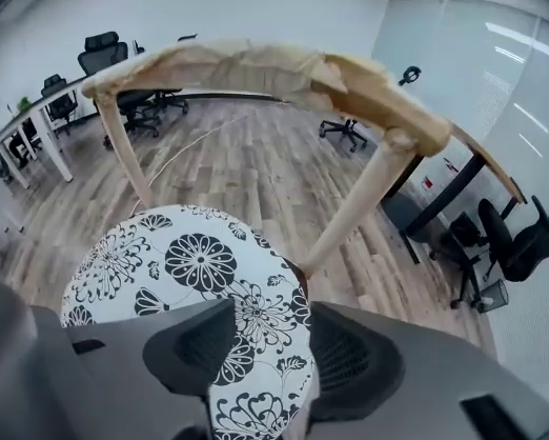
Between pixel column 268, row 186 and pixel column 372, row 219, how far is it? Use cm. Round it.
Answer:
73 cm
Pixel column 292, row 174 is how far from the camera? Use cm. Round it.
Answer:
117 cm
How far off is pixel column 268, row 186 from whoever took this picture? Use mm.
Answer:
1036 mm
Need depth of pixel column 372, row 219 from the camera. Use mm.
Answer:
986 mm
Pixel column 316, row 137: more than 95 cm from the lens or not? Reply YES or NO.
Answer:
YES
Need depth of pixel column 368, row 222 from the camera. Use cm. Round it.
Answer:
96 cm
